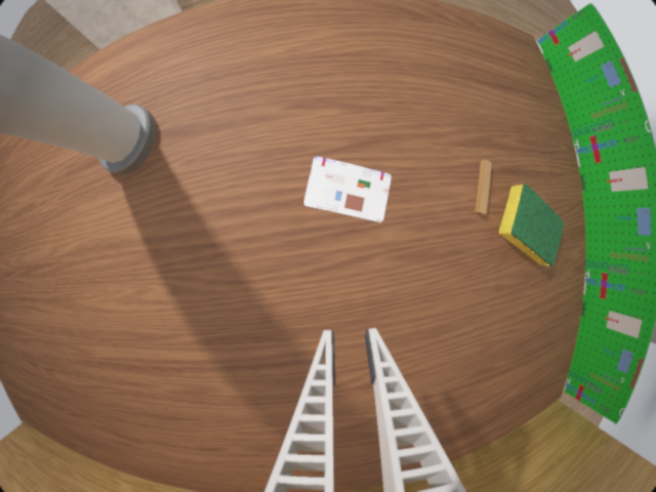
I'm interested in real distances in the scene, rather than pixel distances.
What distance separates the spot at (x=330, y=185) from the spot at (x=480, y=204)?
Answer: About 18.4 centimetres.
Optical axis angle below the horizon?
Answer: About 84 deg.
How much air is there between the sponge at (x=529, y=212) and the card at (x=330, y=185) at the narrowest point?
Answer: About 16.6 centimetres.
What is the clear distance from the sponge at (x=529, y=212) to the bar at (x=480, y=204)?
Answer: About 3.6 centimetres.
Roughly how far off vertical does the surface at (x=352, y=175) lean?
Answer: About 90 deg.
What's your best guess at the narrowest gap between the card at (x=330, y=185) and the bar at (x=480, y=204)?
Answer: About 12.0 centimetres.
